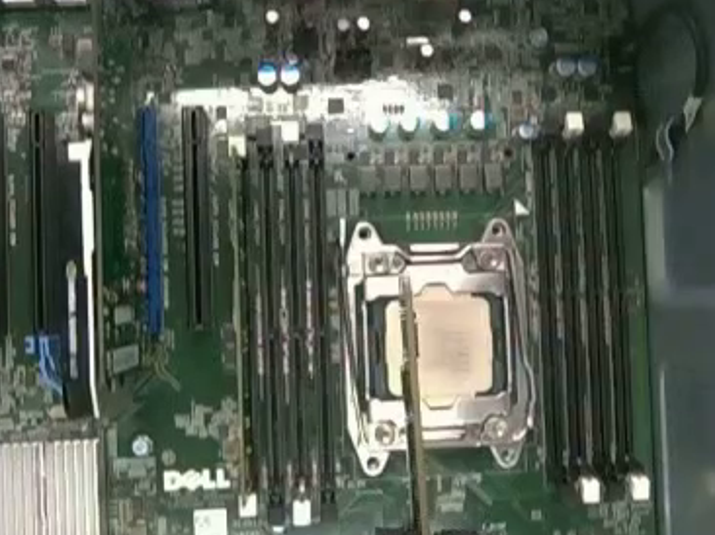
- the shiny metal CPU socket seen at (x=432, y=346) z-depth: 0.312 meters
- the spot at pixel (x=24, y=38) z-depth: 0.318 meters
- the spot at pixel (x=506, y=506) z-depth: 0.318 meters
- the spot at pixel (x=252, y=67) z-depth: 0.321 meters
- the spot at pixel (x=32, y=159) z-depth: 0.312 meters
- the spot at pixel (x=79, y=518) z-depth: 0.303 meters
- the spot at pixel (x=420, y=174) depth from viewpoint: 0.316 meters
